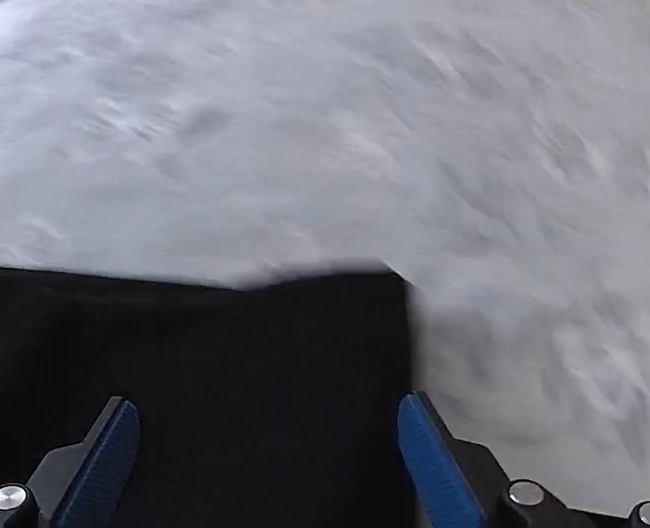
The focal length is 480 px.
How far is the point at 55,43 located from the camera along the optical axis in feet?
1.67

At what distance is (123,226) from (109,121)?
13.8 centimetres

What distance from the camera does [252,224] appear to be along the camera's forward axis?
0.927 ft

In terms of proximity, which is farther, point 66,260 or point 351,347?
point 66,260

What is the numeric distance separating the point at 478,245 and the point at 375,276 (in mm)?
65

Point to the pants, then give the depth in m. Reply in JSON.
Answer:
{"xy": [230, 430], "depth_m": 0.192}

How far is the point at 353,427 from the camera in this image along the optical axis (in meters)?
0.19

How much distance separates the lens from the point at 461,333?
0.23 metres

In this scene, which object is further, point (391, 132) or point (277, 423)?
point (391, 132)

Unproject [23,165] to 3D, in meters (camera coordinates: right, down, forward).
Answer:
(-0.259, -0.089, 0.348)

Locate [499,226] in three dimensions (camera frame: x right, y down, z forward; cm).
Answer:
(10.4, -2.2, 26.9)

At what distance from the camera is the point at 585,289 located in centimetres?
23.9

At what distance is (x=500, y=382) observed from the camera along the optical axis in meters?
0.21

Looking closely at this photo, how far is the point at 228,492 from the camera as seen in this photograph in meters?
0.18

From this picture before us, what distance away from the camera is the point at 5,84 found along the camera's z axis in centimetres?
46.0

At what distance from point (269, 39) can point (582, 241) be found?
1.101 ft

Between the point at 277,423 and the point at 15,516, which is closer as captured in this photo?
the point at 15,516

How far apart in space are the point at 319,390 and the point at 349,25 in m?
0.38
